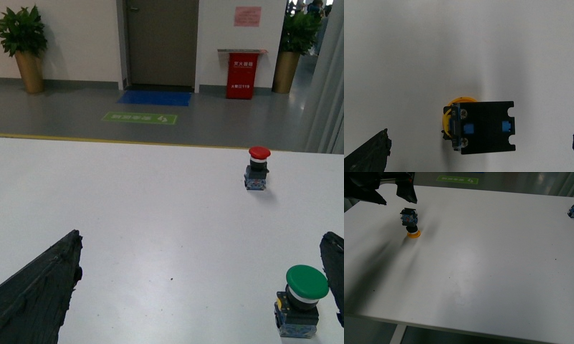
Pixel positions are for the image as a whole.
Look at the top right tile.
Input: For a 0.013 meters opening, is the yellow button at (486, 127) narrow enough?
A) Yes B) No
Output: B)
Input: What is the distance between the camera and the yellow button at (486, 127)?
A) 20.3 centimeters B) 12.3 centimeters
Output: B)
